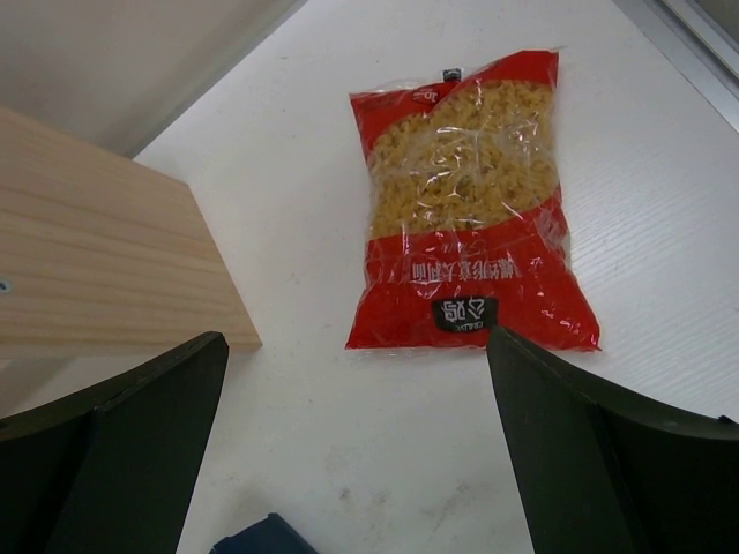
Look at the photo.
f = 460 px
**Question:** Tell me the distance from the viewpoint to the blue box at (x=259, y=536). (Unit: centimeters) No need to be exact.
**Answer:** 35

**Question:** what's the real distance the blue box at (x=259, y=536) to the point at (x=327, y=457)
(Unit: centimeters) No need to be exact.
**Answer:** 8

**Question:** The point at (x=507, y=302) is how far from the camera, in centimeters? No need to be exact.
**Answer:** 30

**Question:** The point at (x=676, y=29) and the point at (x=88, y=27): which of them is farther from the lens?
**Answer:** point at (x=88, y=27)

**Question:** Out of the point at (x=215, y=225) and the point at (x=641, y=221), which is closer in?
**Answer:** point at (x=641, y=221)

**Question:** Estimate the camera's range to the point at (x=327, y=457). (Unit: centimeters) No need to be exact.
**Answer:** 38

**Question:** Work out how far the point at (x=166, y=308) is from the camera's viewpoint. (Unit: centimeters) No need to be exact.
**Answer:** 34

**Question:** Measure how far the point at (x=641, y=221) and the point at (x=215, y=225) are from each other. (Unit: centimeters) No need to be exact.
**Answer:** 38

